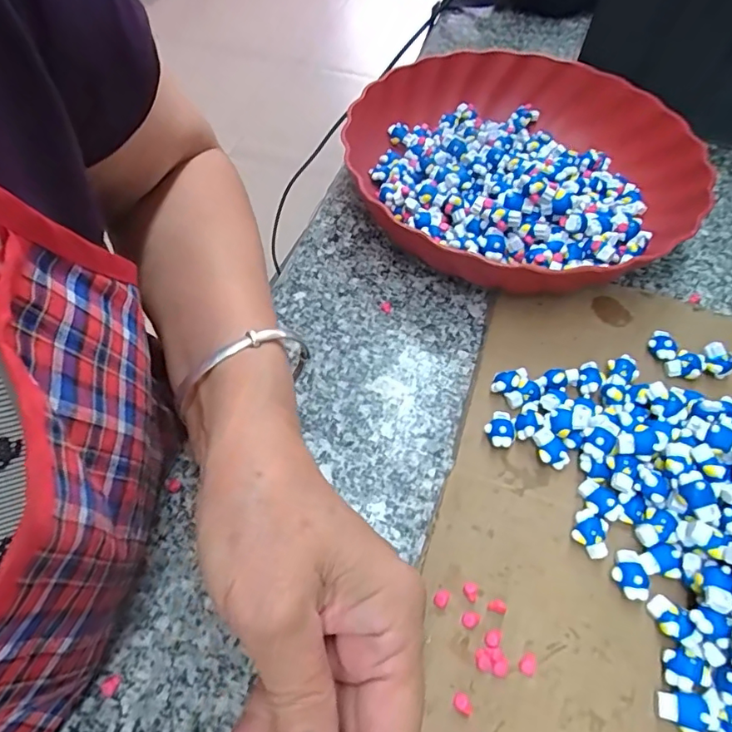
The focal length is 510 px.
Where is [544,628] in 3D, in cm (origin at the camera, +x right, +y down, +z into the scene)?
(8.1, 11.9, 23.5)

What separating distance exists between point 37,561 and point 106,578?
50mm

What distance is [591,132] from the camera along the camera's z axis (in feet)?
1.41

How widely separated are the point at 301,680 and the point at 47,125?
18.9 centimetres

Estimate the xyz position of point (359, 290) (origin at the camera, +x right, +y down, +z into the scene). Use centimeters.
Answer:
(-0.4, -5.0, 34.3)

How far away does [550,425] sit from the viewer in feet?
0.91

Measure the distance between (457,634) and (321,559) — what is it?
109 millimetres

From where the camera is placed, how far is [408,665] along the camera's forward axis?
162 mm

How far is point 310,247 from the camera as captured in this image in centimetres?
36.2

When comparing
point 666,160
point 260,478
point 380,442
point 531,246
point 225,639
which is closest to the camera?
point 260,478

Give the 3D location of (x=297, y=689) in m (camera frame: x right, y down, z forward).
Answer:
(-0.021, 0.099, 0.156)

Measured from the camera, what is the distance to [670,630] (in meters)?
0.23

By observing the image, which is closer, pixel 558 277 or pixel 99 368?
pixel 99 368

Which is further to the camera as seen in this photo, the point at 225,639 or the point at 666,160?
the point at 666,160

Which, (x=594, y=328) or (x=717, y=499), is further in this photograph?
(x=594, y=328)

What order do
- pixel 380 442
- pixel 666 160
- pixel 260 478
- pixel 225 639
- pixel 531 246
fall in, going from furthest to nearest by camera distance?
pixel 666 160, pixel 531 246, pixel 380 442, pixel 225 639, pixel 260 478

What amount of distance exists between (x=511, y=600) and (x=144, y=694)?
166 mm

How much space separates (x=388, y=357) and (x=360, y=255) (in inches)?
3.43

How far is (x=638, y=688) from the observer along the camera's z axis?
0.731 ft

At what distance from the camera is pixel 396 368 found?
31.1 centimetres

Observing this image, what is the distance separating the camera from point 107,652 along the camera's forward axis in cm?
22.3

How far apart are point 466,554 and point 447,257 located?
16.5 centimetres

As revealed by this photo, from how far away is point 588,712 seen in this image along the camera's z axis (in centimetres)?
21.8
